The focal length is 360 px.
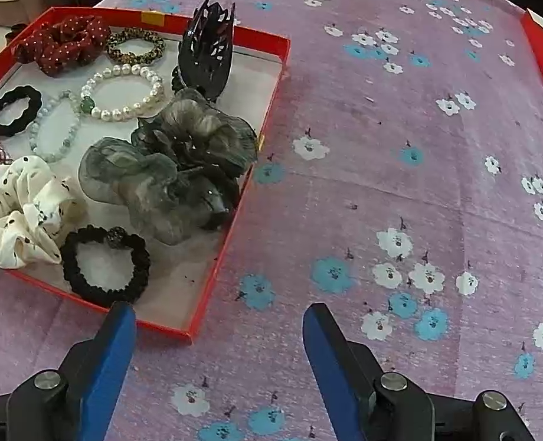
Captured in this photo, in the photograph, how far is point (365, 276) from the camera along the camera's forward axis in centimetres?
22.8

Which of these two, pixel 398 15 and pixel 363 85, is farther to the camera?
pixel 398 15

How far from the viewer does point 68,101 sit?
0.257 metres

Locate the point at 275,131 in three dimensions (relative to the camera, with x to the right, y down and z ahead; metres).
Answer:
(0.004, -0.069, 0.277)

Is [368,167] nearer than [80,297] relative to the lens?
No

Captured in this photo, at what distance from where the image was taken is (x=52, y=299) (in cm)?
18.9

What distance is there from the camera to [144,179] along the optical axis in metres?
0.177

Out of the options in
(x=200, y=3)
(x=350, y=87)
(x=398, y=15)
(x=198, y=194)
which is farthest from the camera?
(x=398, y=15)

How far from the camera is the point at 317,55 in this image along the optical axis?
0.334m

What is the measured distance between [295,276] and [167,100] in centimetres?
17.1

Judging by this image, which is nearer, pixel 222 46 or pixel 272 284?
pixel 272 284

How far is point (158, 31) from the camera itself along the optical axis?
0.308m

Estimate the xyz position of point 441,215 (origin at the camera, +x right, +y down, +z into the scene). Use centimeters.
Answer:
(13.2, -0.4, 25.9)

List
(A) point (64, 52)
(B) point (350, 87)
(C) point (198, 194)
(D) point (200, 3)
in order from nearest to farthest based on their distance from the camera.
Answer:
(C) point (198, 194) < (A) point (64, 52) < (B) point (350, 87) < (D) point (200, 3)

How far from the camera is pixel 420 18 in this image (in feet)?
1.359

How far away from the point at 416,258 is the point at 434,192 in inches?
2.49

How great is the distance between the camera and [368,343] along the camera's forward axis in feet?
0.679

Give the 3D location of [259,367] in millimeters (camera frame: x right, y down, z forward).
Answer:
(-5, 83, 193)

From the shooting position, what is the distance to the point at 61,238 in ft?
0.634

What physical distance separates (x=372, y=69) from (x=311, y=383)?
29.2cm

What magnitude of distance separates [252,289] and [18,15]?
7.072ft

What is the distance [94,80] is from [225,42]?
11.6 centimetres

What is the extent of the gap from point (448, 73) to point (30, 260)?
431mm
